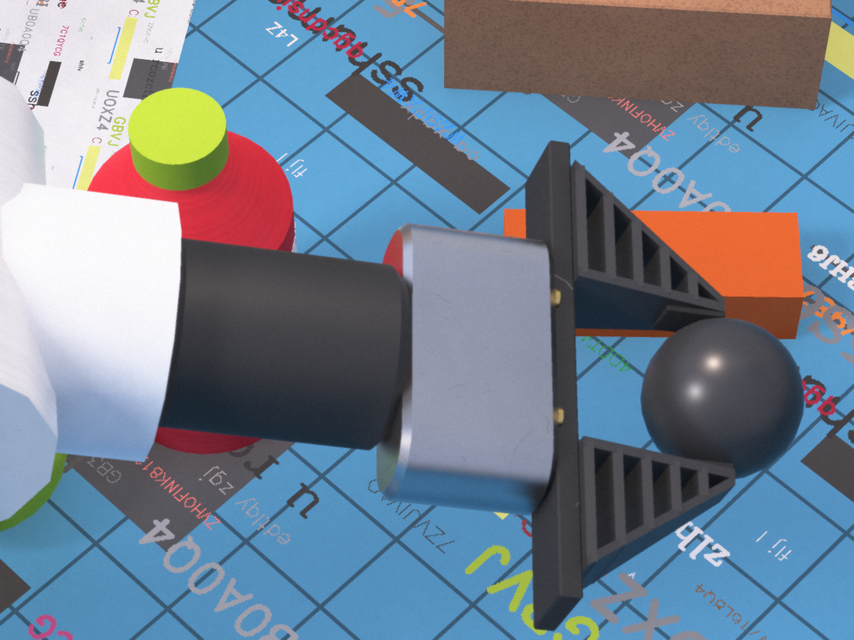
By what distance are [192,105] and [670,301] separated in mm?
188

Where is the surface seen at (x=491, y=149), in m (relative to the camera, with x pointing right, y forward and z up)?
(0.024, 0.972, 0.063)

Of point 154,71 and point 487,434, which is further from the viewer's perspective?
point 154,71

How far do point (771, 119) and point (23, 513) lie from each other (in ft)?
1.043

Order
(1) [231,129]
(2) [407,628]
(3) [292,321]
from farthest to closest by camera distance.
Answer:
(1) [231,129] → (2) [407,628] → (3) [292,321]

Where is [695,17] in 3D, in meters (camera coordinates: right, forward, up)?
(0.096, 0.944, 0.108)

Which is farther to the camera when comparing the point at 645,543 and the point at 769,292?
the point at 769,292

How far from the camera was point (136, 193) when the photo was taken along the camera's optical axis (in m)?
0.815

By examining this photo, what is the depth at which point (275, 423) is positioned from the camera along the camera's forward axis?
65.3 centimetres

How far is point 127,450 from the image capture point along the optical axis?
64.6cm

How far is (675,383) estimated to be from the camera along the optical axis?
678 millimetres

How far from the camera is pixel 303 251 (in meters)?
0.947

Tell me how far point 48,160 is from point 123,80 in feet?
0.150

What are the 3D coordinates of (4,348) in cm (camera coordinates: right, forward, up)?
(-9.7, 60.6, -0.6)

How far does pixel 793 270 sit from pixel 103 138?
0.260m

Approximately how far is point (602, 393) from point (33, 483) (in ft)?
1.040

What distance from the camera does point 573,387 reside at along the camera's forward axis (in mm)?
670

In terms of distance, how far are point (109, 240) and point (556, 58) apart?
36.7cm

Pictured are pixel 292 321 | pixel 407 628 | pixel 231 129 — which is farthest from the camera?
pixel 231 129

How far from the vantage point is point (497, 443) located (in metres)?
0.653

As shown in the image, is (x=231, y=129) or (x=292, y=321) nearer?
(x=292, y=321)

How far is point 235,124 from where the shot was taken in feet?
3.215

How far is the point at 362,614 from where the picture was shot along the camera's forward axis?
86.3 centimetres
